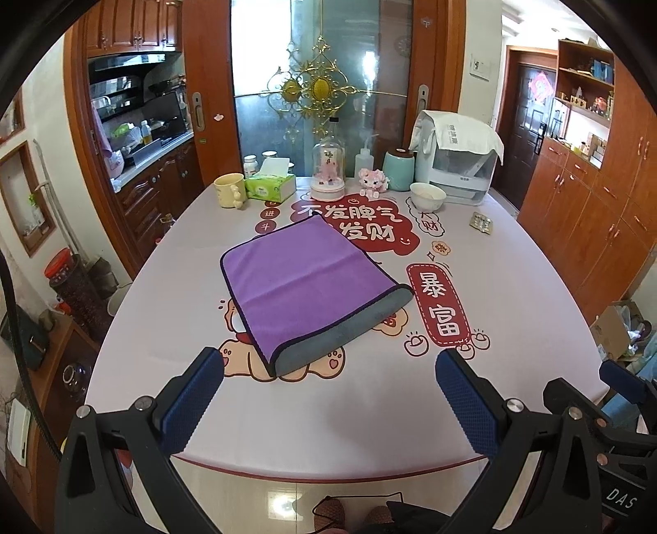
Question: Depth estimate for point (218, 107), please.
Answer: 0.687 meters

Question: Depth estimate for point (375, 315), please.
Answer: 0.425 meters

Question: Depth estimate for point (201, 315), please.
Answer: 0.431 meters

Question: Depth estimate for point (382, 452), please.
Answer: 0.274 meters

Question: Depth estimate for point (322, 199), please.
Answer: 0.727 meters

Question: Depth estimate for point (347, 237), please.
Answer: 0.604 meters

